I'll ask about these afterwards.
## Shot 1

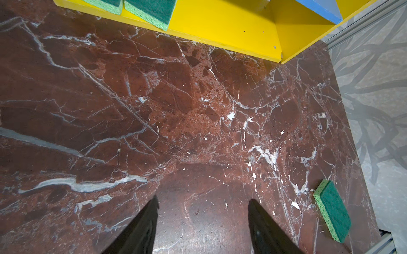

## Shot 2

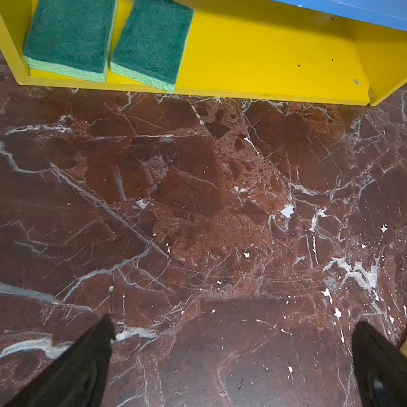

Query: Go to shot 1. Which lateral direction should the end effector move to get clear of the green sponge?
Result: Left.
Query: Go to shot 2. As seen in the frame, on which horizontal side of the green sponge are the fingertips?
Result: Right.
